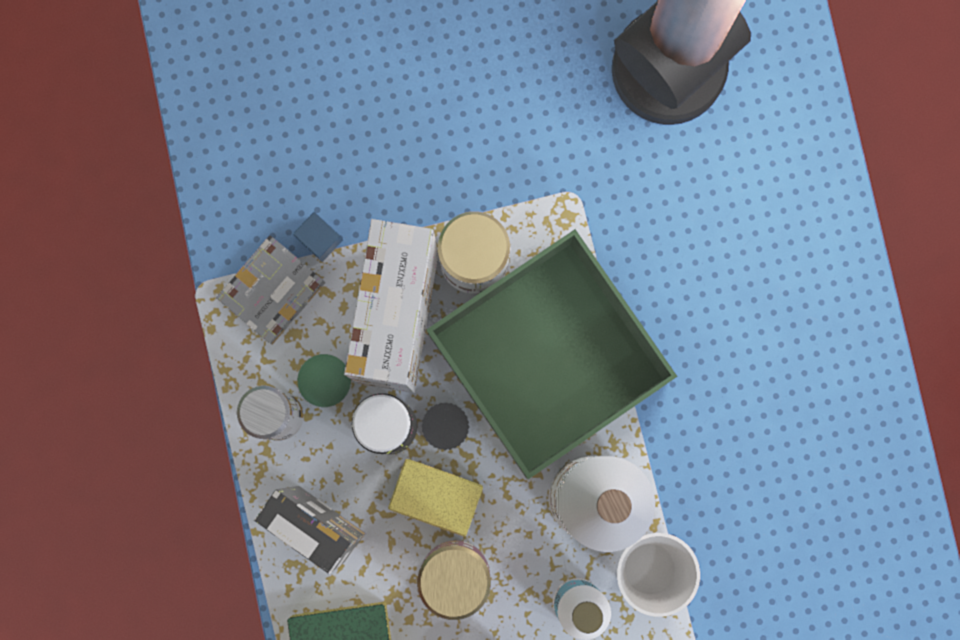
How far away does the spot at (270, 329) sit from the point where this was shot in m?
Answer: The camera is 1.68 m from the spot at (270, 329).
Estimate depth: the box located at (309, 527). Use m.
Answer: 1.49 m or so.
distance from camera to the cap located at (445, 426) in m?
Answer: Its depth is about 1.68 m.
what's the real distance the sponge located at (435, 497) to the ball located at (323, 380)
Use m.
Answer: Around 0.17 m.
